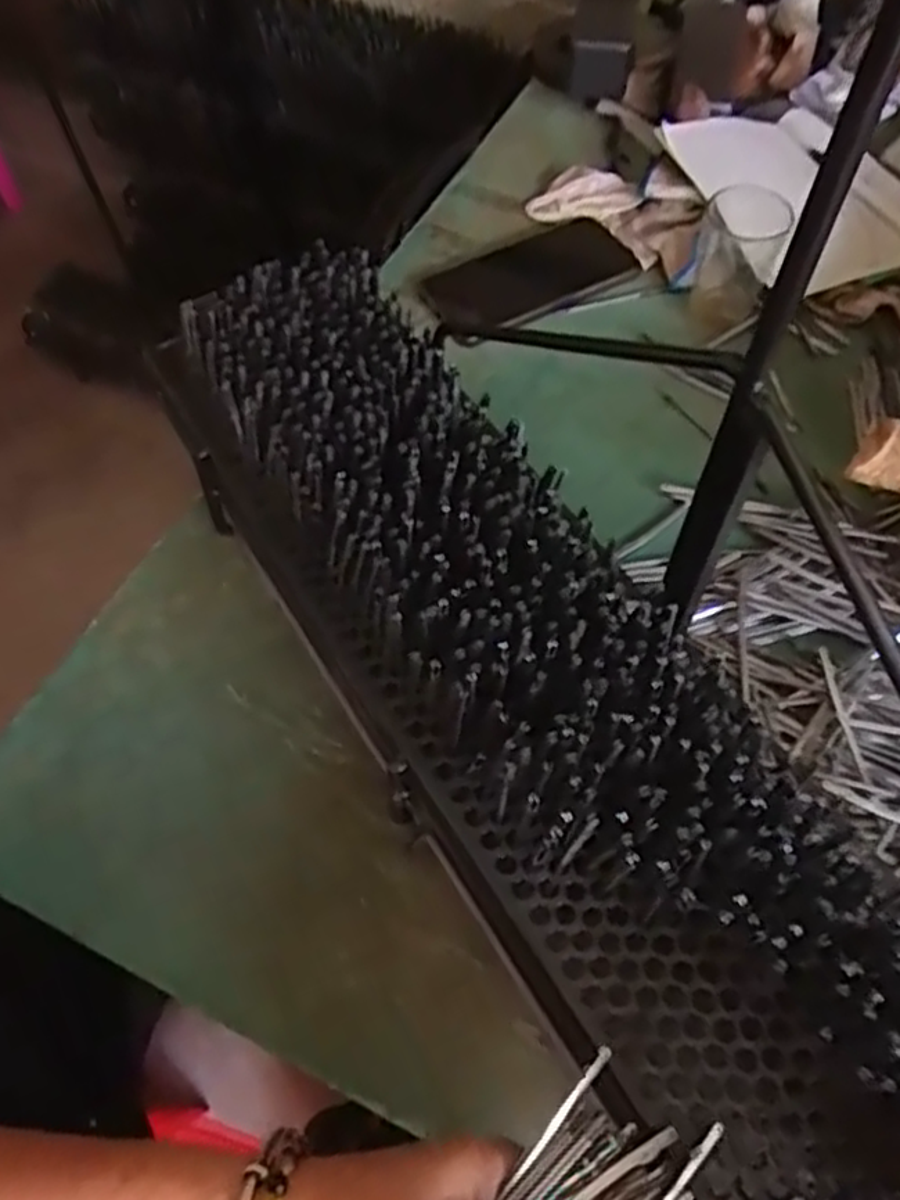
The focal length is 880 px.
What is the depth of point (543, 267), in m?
0.659
